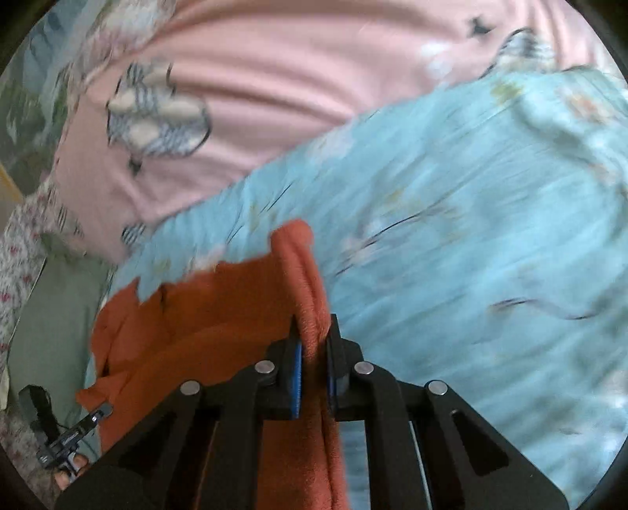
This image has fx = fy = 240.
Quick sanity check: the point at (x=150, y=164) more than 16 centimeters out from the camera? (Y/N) Y
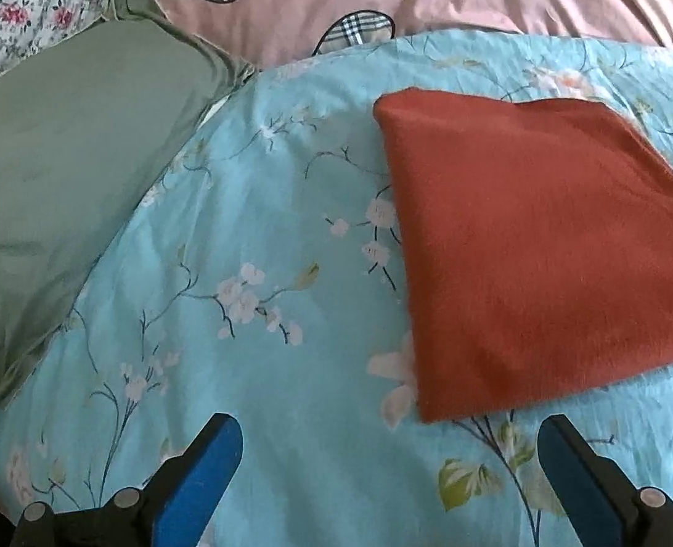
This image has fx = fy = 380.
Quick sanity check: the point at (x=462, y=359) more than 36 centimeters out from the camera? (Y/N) N
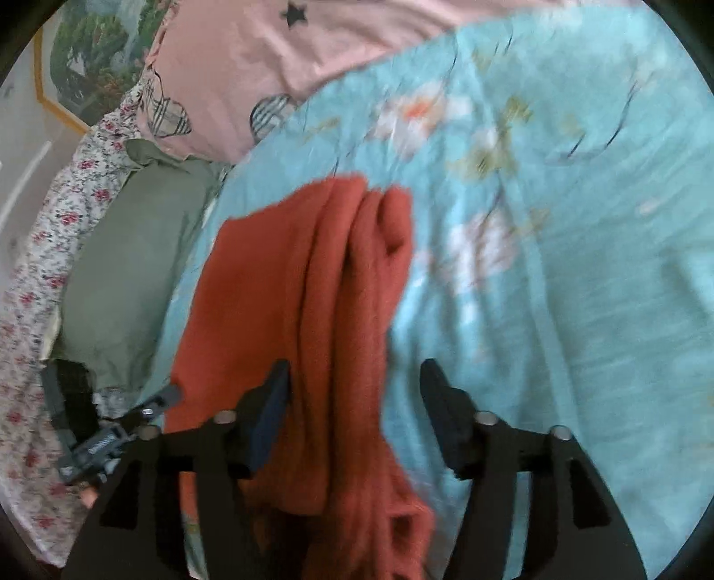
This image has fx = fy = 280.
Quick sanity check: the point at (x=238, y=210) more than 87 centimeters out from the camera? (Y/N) N
